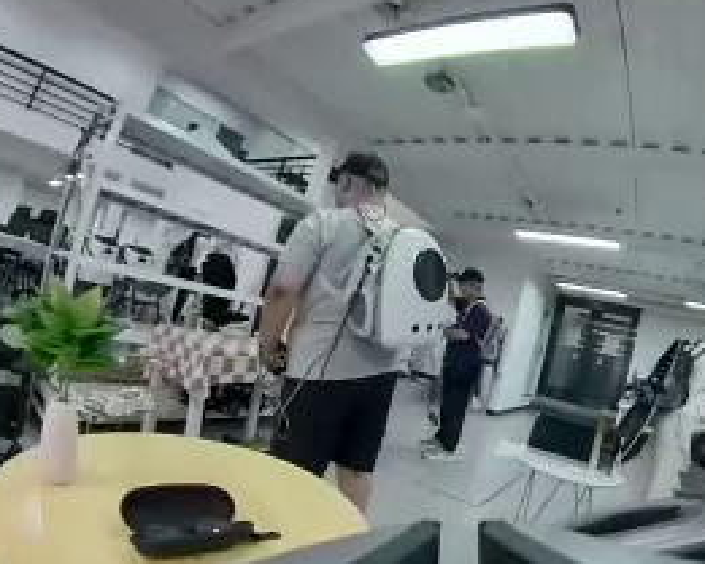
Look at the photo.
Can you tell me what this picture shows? Two people wearing caps and backpacks stand in a bright indoor room with shelves and tables, while a round yellow table in the foreground holds a plant in a vase and a black case.
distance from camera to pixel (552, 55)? 2.12 meters
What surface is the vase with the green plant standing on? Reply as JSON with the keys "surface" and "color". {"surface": "round table", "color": "yellow"}
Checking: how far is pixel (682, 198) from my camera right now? 2.95 meters
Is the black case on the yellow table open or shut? The black case is open.
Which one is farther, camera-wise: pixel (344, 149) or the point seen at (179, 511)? Pixel (344, 149)
